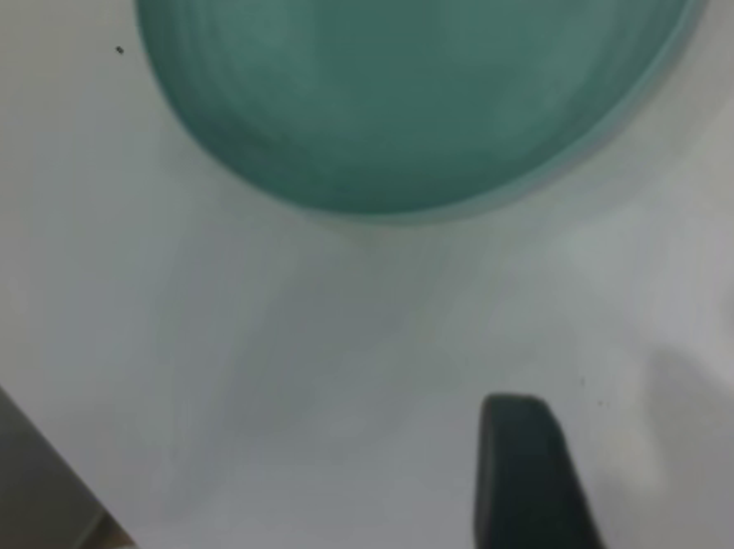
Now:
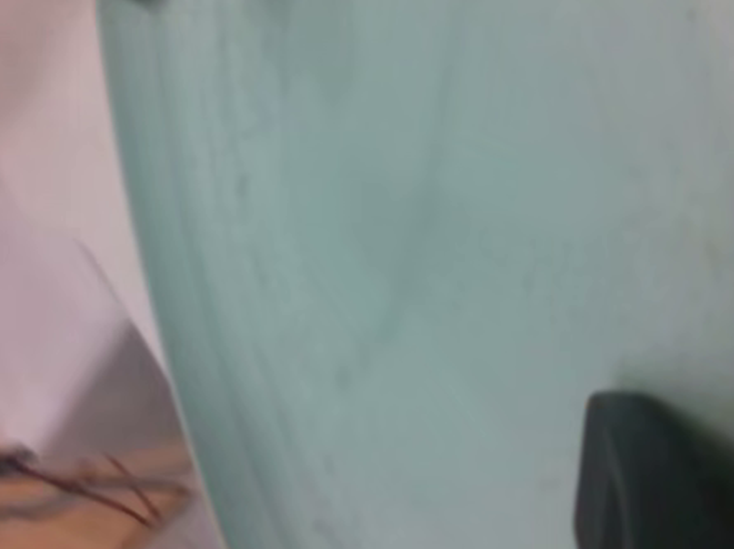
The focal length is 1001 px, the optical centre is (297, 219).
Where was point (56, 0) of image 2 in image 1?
out of view
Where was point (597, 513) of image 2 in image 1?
on the gripper
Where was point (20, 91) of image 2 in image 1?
out of view
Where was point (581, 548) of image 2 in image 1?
on the gripper
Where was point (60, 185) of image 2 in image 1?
out of view
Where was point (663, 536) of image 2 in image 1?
on the gripper
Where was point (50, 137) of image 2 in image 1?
out of view
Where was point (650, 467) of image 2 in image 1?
on the gripper
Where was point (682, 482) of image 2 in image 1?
on the gripper
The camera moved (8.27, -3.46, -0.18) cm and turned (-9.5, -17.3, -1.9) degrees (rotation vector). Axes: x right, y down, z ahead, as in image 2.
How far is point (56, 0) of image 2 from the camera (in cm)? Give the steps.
Same point in image 1: out of view, so can't triangulate
Estimated depth ≈ 45.4 cm
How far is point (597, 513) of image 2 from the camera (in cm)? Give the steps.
Same point in image 1: it moves with the camera, so can't triangulate
Estimated depth ≈ 11.6 cm
